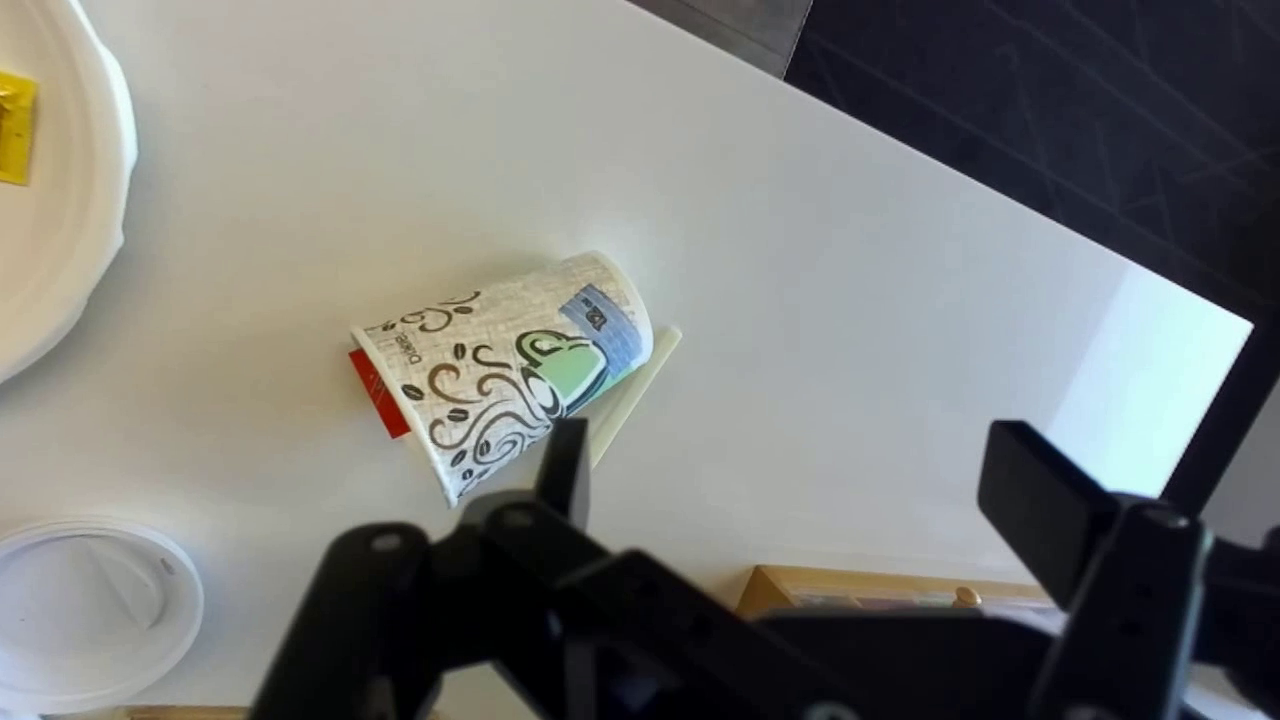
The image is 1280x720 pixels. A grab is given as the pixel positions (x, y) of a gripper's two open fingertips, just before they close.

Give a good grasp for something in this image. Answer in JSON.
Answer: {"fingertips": [[478, 267], [560, 420]]}

